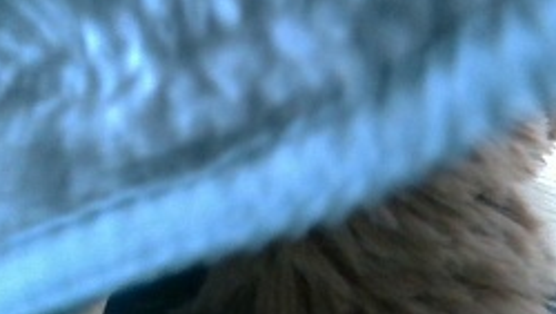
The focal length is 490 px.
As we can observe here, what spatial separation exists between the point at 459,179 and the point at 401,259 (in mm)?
17

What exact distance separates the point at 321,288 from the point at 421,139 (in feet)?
0.098

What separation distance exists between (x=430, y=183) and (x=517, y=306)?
2.2 cm

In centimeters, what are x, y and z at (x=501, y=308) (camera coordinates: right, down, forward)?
(3.2, 2.2, 6.7)

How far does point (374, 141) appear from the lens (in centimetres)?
8.0

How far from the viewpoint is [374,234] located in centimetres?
7.5

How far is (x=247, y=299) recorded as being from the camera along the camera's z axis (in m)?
0.073

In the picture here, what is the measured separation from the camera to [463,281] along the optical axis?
2.75 inches

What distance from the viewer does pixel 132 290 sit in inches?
3.08

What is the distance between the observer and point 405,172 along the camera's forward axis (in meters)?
0.079

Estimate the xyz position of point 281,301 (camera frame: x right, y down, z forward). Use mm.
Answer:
(1, 22, 71)

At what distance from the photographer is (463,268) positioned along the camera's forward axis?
71 millimetres

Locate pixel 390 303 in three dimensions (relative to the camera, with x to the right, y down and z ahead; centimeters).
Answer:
(1.6, 2.2, 6.9)

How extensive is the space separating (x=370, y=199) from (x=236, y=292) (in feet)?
0.084

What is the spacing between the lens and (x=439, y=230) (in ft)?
0.242

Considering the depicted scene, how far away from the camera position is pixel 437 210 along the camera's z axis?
0.248 feet
